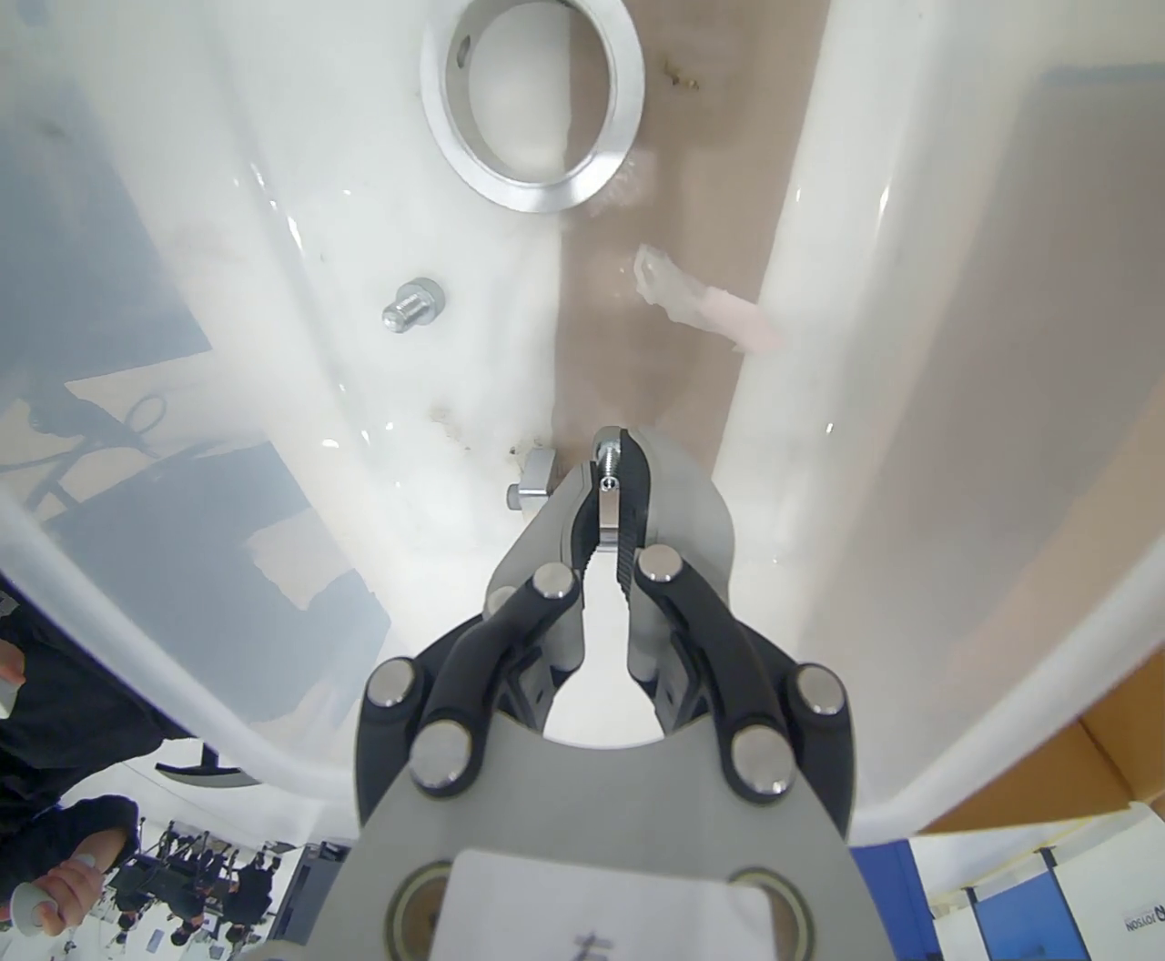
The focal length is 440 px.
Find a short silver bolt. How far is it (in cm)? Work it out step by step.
Position in the image: (414, 304)
Opposite edges: (402, 285), (422, 325)
Size in pixels = sqrt((422 - 402)^2 + (325 - 285)^2) = 45 px
Actual size ≈ 1.3 cm
Distance from the camera = focal length * actual size / size in pixels = 440 * 1.3 / 45 = 12.7 cm
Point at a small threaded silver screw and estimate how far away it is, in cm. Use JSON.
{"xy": [606, 451], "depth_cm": 12.4}
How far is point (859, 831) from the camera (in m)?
0.12
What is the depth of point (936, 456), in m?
0.14
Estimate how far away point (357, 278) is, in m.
0.13
